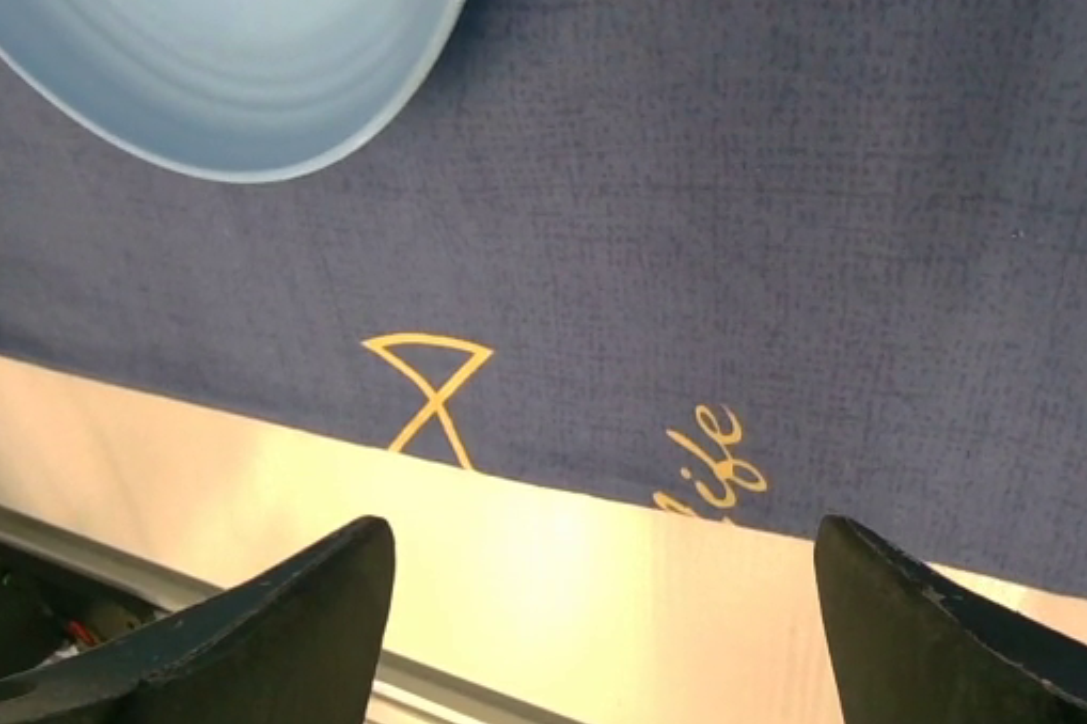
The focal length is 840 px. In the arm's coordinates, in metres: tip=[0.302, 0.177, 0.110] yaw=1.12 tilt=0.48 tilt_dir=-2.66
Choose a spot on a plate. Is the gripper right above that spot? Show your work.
Plate: pixel (235, 39)
Spot straight below the gripper: (742, 309)
Offset right in the image ~ -0.147 m
Offset up in the image ~ 0.056 m
Image right, in the arm's axes = (cos(yaw), sin(yaw)) = (cos(1.12), sin(1.12)) = (0.436, 0.900)
Image up, in the arm's axes = (-sin(yaw), cos(yaw)) = (-0.900, 0.436)
Move = offset right * image right + offset up * image up = -0.147 * (0.436, 0.900) + 0.056 * (-0.900, 0.436) = (-0.114, -0.108) m
New position = tip + move = (0.302, 0.177) + (-0.114, -0.108) = (0.188, 0.069) m
Distance to move = sqrt((-0.114)**2 + (-0.108)**2) = 0.157 m
Lined up (within 0.02 m)? 0.157 >= 0.02, so no
